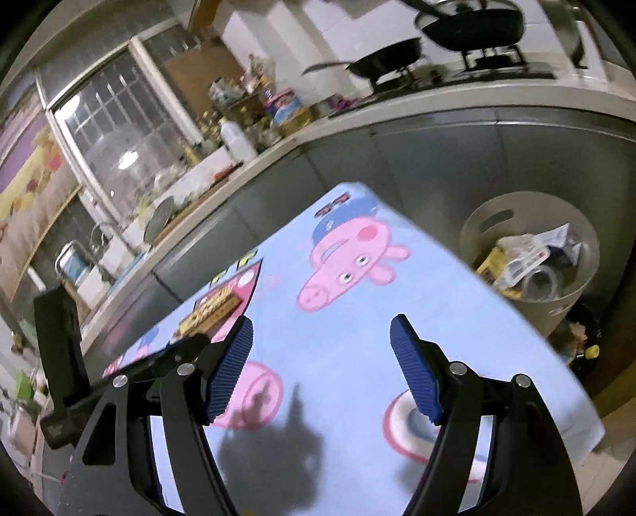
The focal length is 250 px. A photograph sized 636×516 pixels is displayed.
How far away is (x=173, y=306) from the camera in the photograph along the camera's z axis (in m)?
0.79

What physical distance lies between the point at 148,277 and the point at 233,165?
2.467 ft

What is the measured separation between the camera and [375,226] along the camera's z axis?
0.36 m

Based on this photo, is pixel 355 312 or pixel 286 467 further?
pixel 355 312

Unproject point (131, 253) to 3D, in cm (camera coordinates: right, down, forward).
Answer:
(-96.7, -3.6, 98.0)

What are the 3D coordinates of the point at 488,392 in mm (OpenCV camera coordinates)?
(59, 47, 61)

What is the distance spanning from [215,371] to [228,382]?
0.01 m

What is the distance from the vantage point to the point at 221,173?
1.11 metres

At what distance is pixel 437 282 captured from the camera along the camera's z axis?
240 millimetres

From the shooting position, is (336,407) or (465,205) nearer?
(336,407)

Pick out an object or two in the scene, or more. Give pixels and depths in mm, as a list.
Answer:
- beige waste bin (529, 246): 254 mm
- cloth (346, 317): 277 mm

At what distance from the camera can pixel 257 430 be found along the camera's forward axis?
21.8 cm

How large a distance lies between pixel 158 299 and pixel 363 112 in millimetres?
916

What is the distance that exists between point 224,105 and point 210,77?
0.39 metres

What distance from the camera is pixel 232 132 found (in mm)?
965

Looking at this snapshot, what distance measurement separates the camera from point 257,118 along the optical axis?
3.827ft

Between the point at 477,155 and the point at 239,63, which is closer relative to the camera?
the point at 477,155

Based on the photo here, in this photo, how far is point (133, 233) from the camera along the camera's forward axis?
3.366ft
